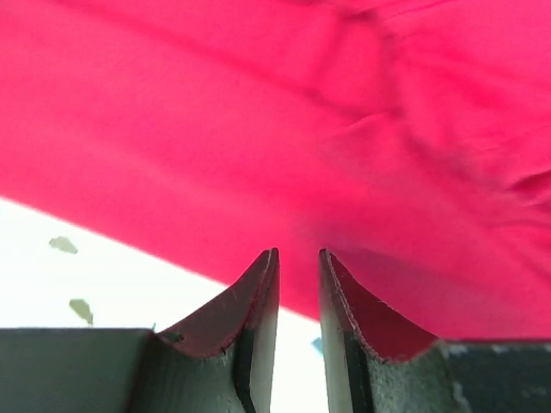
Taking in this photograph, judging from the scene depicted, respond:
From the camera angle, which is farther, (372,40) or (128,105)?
(128,105)

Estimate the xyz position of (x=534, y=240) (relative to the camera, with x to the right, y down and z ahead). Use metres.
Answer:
(0.091, 0.012, 0.142)

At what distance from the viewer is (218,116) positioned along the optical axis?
170mm

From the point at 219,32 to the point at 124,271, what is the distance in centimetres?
12.6

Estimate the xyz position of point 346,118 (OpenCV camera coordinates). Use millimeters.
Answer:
(26, -32, 154)

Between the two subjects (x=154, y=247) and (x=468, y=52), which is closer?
(x=468, y=52)

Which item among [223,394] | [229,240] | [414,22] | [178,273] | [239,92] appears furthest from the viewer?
[178,273]

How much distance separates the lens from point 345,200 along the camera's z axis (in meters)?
0.162

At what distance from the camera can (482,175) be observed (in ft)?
0.467

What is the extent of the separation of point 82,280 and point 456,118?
19.9cm

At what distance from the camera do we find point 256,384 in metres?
0.102

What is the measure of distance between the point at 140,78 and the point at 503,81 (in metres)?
0.140

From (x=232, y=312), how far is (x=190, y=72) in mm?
113

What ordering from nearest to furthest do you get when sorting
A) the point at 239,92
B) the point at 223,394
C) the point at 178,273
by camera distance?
1. the point at 223,394
2. the point at 239,92
3. the point at 178,273

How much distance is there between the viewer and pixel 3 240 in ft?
0.792

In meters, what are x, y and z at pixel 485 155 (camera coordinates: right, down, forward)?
(0.072, -0.018, 0.140)

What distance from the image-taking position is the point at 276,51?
0.156 metres

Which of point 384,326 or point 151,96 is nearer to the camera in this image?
point 384,326

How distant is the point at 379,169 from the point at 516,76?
54 millimetres

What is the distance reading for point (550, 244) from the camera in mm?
140

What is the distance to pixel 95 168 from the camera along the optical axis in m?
0.201

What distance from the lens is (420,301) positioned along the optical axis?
0.536 feet
